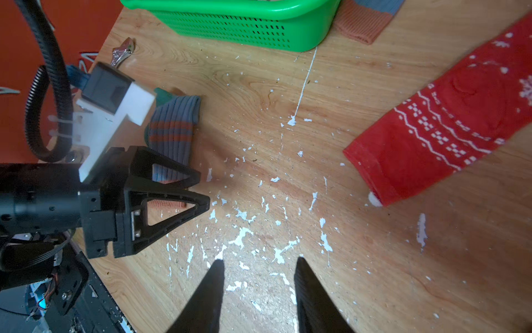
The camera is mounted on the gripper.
**Estimate depth: the green basket seen at (257, 29). In inches, please. No need to be exact.**
10

**How would you describe where the red snowflake sock seen at (460, 117) is, relative to the fingers, on all three gripper axes (inches)? No need to be exact. Count right and up and forward as positive.**
+8, +2, +5

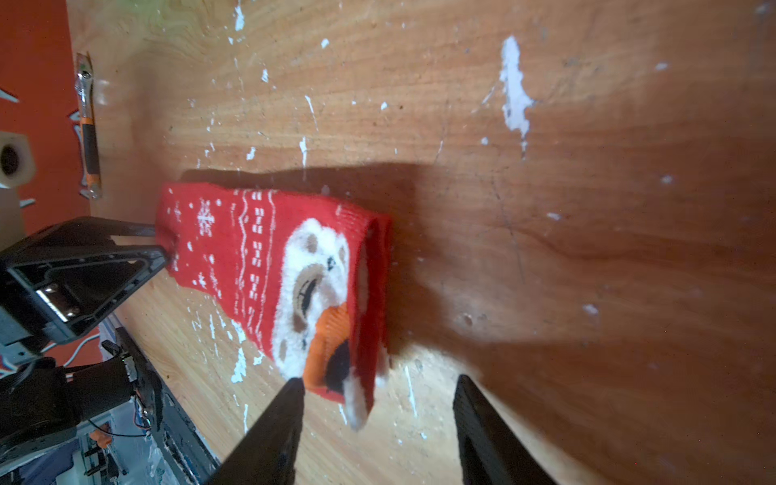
**Estimate depth: the red snowflake sock seen at (287, 255). In inches, please. No need to be exact.**
5

